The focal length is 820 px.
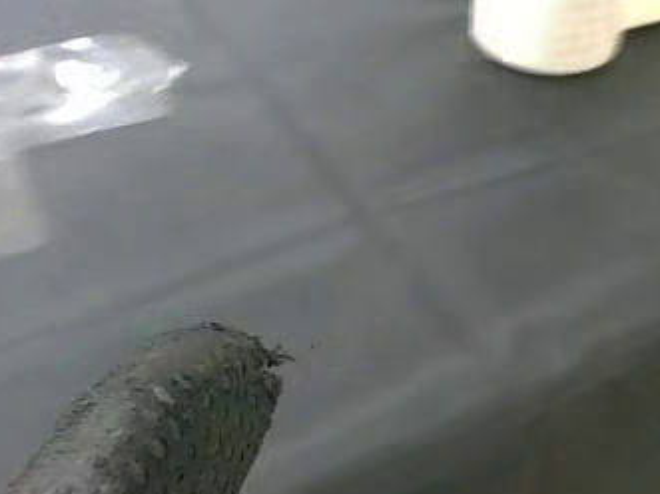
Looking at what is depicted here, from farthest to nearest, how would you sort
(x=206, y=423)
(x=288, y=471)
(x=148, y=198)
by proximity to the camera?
(x=148, y=198)
(x=288, y=471)
(x=206, y=423)

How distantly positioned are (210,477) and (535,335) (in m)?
0.123

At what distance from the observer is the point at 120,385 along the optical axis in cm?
8.0

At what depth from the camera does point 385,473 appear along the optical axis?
0.172 m

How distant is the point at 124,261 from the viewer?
8.41 inches

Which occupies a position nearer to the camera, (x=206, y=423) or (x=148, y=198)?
(x=206, y=423)

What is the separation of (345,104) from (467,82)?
40 millimetres

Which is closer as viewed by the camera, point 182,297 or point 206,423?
point 206,423

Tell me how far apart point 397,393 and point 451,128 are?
0.094 meters

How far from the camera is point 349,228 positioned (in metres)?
0.216

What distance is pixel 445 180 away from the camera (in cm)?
22.7

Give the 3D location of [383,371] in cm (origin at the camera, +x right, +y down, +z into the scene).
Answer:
(1.3, 2.9, 18.5)

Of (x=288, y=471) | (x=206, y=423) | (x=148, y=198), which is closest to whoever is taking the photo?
(x=206, y=423)

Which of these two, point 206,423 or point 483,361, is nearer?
point 206,423

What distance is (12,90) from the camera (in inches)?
10.37

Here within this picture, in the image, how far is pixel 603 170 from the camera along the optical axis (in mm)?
228

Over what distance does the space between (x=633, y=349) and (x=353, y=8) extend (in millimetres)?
161

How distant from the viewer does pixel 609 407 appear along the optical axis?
19.1cm

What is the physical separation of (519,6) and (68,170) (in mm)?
142

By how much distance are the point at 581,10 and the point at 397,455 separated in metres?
0.153

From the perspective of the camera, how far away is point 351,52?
0.270 meters

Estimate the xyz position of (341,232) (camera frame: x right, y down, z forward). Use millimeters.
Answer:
(4, -4, 215)

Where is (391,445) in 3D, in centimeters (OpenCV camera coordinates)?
(1.4, 4.3, 17.4)
